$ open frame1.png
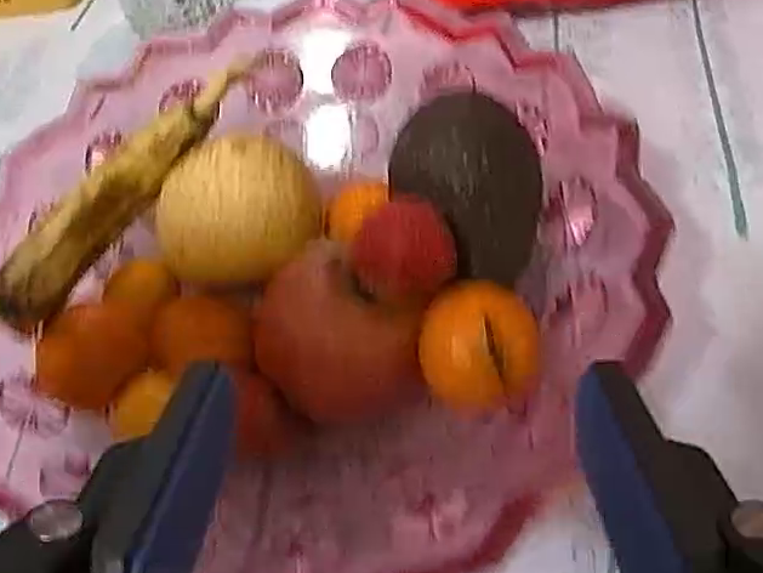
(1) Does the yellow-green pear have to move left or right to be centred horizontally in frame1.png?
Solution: Right.
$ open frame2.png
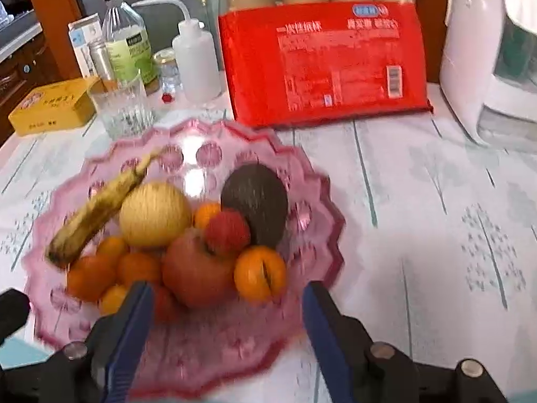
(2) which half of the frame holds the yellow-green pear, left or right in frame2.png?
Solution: Left.
